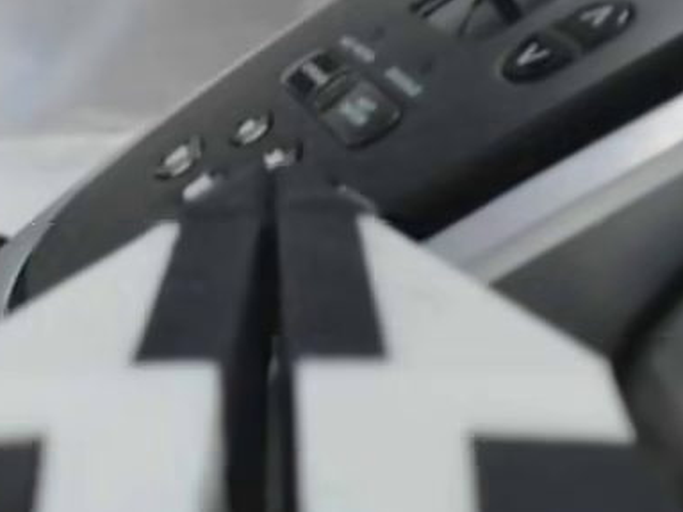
The distance from the camera to the spot at <41, 120> is 37.2 inches.
In this image, the depth of the spot at <125, 57> is roughly 35.4 inches.
The range from the camera to the spot at <75, 111> is 36.8 inches.
The straight-line distance between the spot at <125, 57> and the spot at <115, 65> is 0.5 inches.
A straight line from the spot at <75, 111> to the spot at <41, 120> would be 1.3 inches long.
The z-distance from the camera to the spot at <115, 65> is 35.6 inches.
